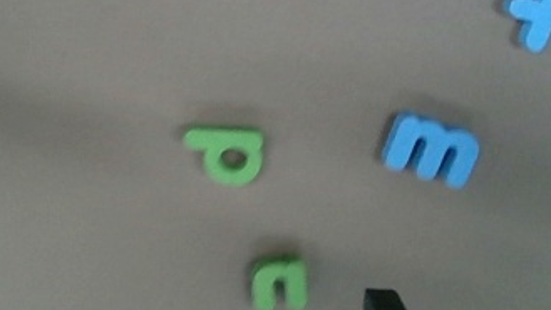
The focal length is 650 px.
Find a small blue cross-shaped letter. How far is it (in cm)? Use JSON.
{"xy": [541, 14], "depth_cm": 25.5}
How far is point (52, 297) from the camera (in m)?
0.299
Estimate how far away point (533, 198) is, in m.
0.284
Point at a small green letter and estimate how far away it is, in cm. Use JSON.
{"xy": [218, 144], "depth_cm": 27.2}
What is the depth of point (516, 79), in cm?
27.0
